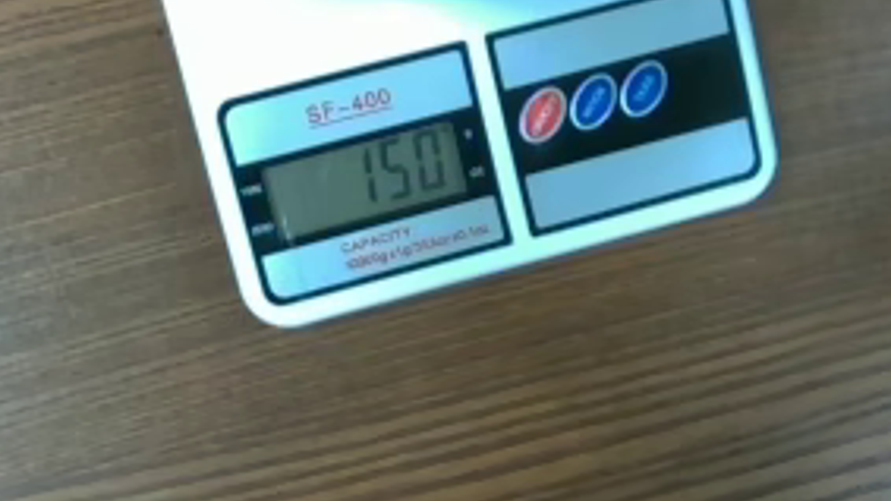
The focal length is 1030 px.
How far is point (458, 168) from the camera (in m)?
0.27
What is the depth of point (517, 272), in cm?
29.2
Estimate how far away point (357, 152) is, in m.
0.27
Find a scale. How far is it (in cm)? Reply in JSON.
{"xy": [464, 127], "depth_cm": 27.2}
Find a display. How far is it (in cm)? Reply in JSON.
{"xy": [388, 174], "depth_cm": 27.1}
